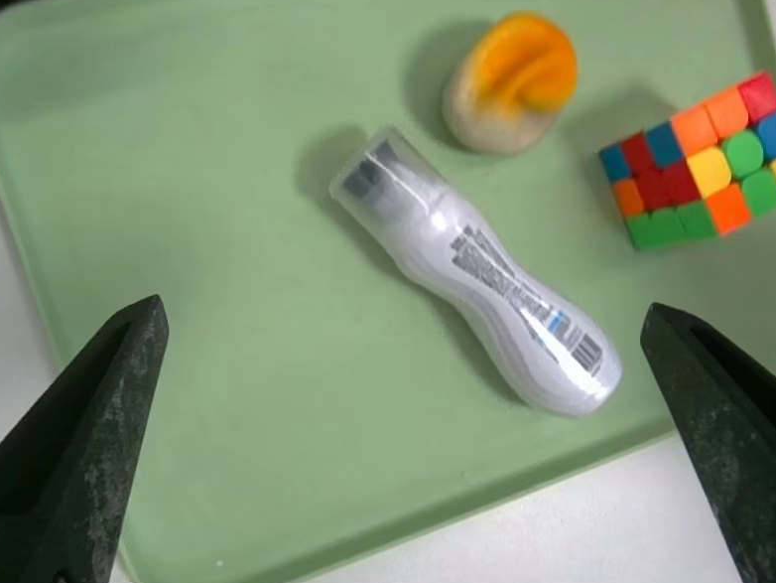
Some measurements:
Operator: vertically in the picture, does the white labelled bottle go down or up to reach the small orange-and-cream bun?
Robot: up
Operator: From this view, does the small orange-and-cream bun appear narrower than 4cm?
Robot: no
